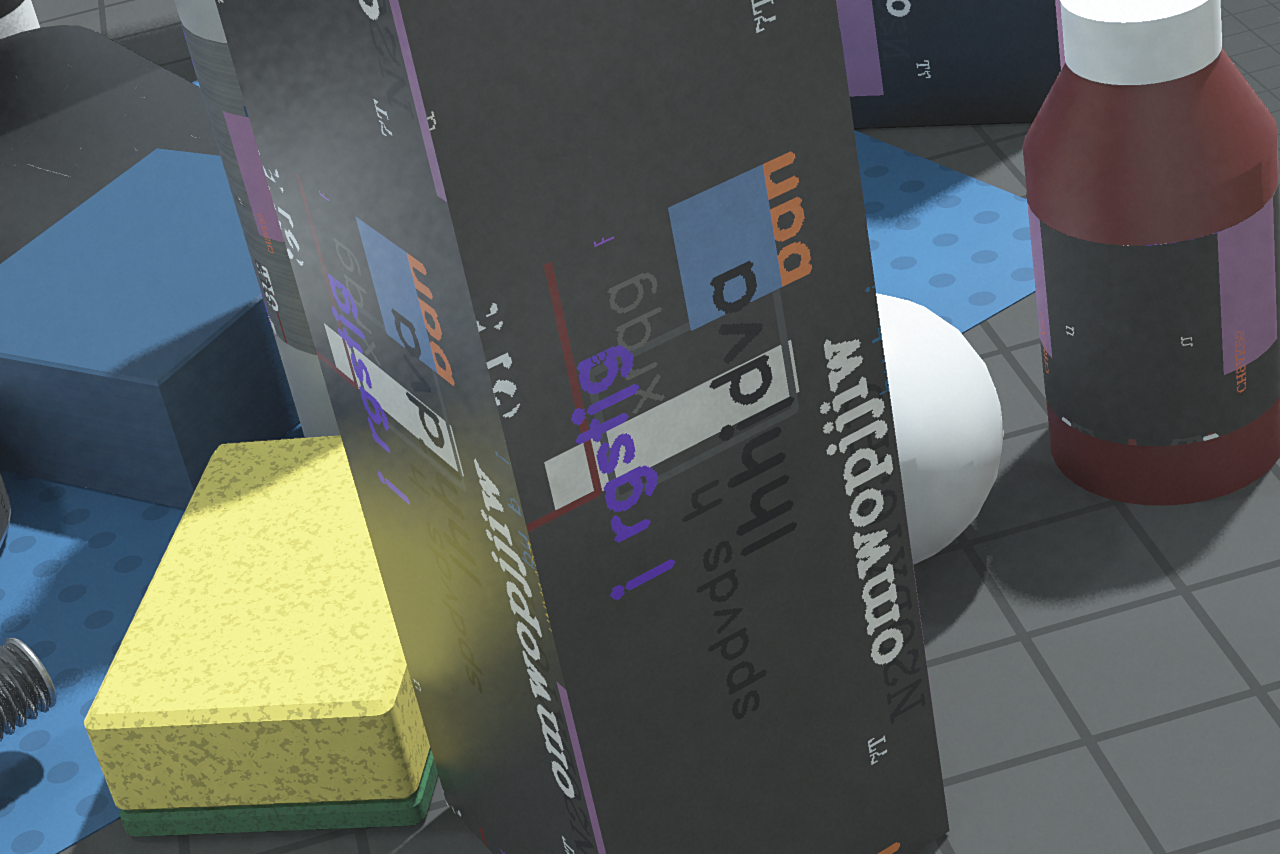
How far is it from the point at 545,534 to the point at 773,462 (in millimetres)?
40

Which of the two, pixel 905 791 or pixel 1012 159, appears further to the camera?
pixel 1012 159

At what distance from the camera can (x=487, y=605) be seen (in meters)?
0.375

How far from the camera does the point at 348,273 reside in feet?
1.192

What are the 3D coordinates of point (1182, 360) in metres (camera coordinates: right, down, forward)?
(0.108, -0.013, 0.472)

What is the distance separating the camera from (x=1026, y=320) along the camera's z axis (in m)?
0.561

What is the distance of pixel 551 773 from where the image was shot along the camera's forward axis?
38.4 centimetres

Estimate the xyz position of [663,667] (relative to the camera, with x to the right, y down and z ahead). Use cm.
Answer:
(0.4, 3.7, 36.8)

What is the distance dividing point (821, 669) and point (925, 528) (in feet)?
0.269

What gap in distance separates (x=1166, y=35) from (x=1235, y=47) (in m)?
1.867

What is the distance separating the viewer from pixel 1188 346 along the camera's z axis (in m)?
0.470

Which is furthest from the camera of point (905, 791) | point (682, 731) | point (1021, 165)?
point (1021, 165)

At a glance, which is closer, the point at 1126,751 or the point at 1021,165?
the point at 1126,751

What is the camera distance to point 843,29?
2.102 ft

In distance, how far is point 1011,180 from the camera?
0.619m

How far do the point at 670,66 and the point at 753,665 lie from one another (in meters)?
0.103

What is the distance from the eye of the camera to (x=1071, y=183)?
0.460m
